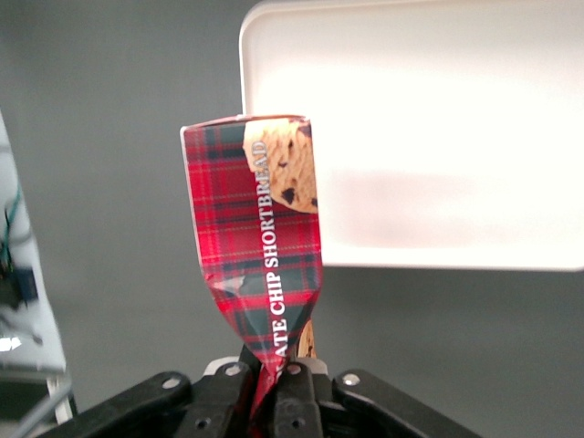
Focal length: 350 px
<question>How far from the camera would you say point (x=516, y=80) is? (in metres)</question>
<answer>0.335 meters</answer>
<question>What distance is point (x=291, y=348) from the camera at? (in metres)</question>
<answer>0.113 meters</answer>
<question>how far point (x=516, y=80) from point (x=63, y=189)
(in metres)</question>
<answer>0.517 meters</answer>
